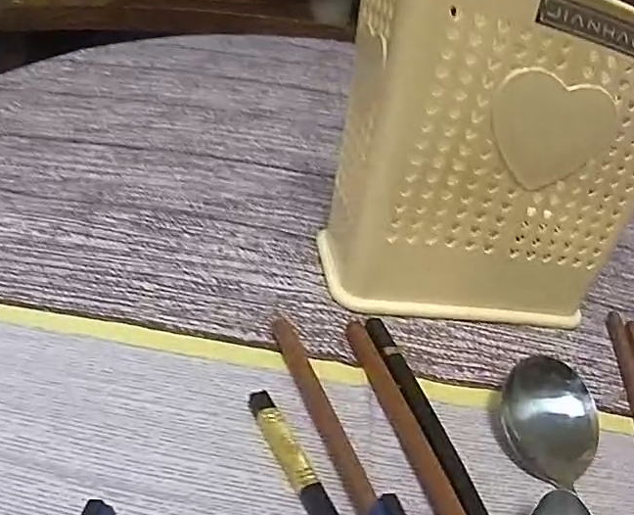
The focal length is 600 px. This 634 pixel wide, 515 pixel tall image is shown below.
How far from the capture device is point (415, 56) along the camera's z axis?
19.5 centimetres

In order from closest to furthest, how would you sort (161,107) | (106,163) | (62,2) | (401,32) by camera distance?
(401,32), (106,163), (161,107), (62,2)

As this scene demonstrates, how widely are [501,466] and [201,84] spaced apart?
380 mm

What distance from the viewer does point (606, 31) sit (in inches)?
7.59

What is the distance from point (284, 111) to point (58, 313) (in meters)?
0.271

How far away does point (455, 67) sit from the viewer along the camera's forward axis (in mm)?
198

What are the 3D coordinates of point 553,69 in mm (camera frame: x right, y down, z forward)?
(87, -71, 202)

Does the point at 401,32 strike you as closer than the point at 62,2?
Yes

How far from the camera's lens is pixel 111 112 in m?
0.398

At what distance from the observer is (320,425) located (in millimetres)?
196

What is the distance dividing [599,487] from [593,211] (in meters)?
0.116

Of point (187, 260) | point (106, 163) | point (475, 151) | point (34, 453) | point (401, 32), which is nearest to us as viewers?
point (34, 453)

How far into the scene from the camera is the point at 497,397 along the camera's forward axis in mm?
229

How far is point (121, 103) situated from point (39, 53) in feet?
1.708

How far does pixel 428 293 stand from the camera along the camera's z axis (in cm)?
26.0

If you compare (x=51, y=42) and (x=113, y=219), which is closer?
(x=113, y=219)

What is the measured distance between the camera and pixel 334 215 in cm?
27.9

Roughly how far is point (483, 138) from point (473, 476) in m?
0.122

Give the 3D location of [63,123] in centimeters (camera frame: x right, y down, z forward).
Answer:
(-16.6, -9.5, 37.2)

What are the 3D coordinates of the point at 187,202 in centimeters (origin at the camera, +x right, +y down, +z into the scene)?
(-6.6, -2.9, 30.5)

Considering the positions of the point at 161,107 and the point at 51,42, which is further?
the point at 51,42

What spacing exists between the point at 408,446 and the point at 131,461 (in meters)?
0.091

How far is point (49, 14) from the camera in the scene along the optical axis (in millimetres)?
737
